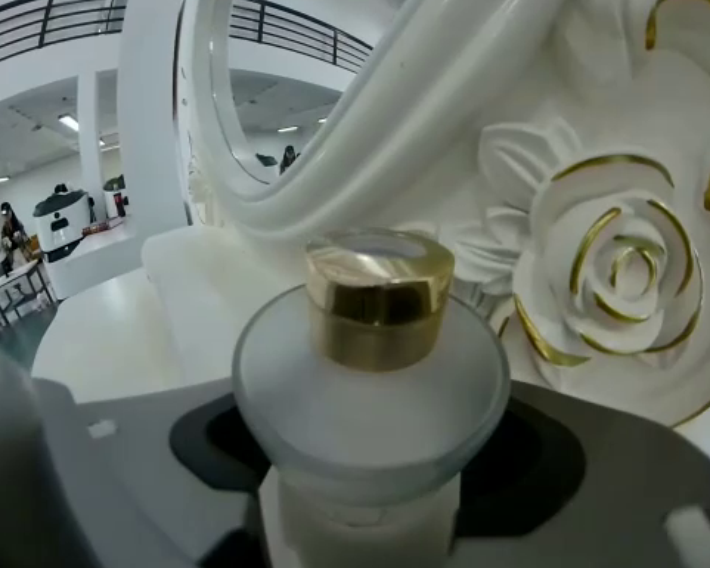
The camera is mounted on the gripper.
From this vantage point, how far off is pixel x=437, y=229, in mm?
Somewhere near 87mm.
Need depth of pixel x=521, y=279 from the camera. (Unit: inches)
Its depth is about 2.4in.
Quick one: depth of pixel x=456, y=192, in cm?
I'd estimate 7.7cm.
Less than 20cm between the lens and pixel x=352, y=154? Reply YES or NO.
YES
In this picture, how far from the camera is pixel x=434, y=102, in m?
I'd estimate 0.062m.
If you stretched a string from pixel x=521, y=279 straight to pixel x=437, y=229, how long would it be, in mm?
Estimated: 39mm.
